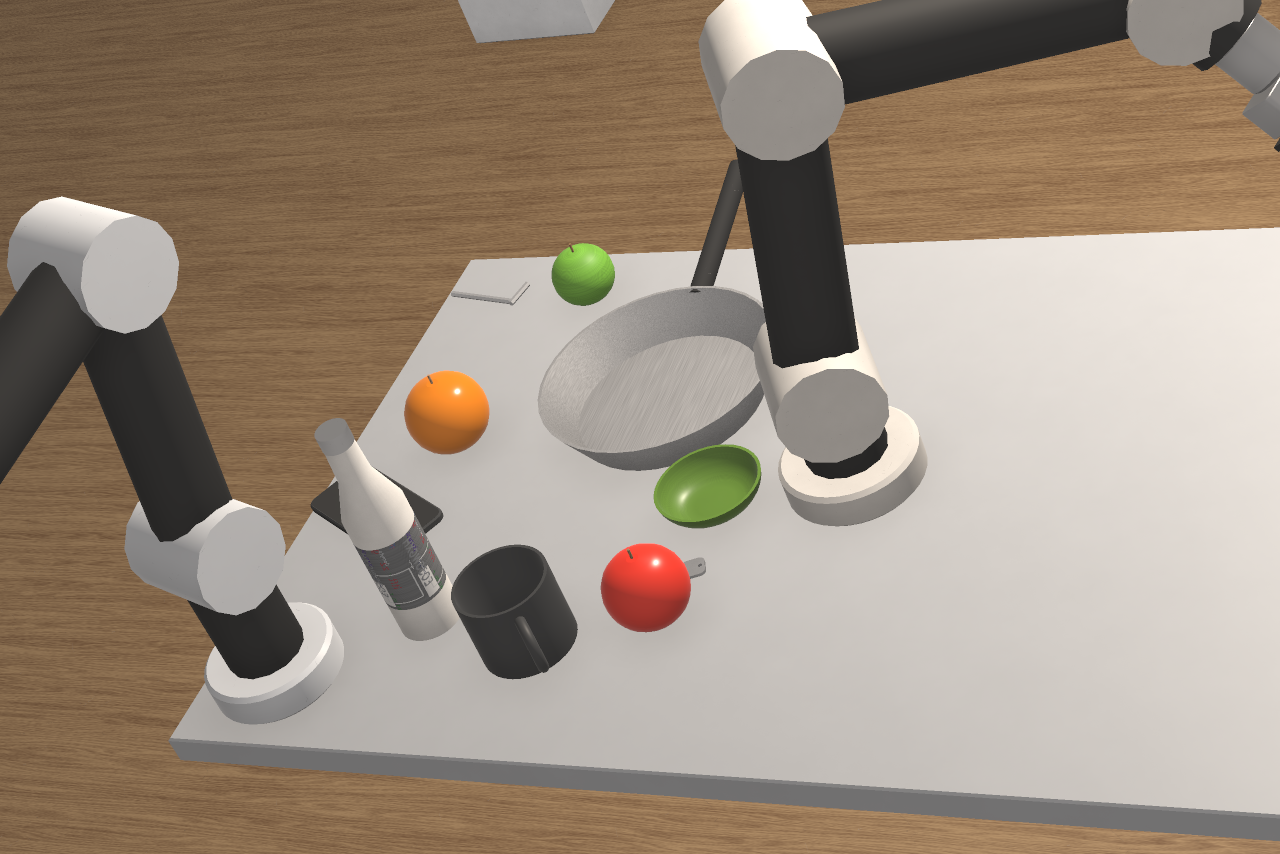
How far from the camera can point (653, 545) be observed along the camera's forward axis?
2274mm

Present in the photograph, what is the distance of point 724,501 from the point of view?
238.6cm

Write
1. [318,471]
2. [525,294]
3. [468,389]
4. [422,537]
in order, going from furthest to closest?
[318,471], [525,294], [468,389], [422,537]

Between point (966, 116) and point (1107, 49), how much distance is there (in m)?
0.237

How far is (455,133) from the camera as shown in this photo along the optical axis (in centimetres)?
447.9

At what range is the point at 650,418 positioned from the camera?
251.7 centimetres

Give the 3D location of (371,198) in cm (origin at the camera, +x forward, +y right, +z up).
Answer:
(440.9, -44.7, 38.0)

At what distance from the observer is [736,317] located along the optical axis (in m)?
2.560

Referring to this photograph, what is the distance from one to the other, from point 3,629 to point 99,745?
0.366 metres

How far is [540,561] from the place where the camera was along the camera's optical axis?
2310mm

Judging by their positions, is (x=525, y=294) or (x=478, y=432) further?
(x=525, y=294)

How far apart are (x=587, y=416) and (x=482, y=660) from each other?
324 millimetres

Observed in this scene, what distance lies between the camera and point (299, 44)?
493.1cm

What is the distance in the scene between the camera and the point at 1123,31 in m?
2.167

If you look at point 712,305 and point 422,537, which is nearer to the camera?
point 422,537

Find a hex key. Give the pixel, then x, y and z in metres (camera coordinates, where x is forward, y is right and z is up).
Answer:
[493,298], at (2.765, -0.153, 0.134)

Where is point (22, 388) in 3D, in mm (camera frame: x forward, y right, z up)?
(2084, -486, 30)

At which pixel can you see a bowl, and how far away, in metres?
[708, 486], 2.410 metres

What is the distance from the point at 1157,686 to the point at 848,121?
84.92 inches
